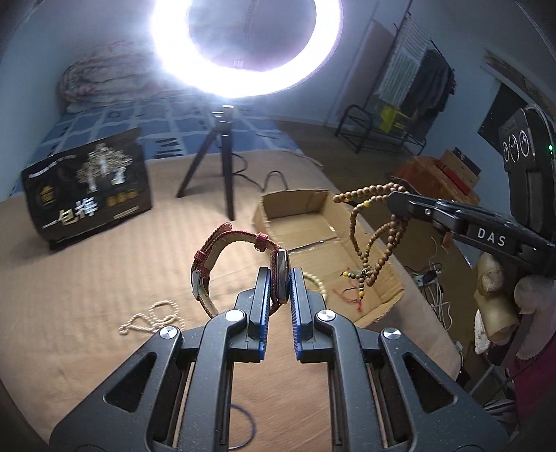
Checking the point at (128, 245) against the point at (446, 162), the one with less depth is the point at (128, 245).
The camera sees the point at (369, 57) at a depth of 156.8 cm.
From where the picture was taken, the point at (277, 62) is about 25.4 cm away.
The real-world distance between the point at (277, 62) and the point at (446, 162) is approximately 186.0 cm.
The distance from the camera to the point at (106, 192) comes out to 25.9 cm.
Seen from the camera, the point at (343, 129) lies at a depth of 218.4 cm.
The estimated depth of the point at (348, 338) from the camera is 6.5 cm.
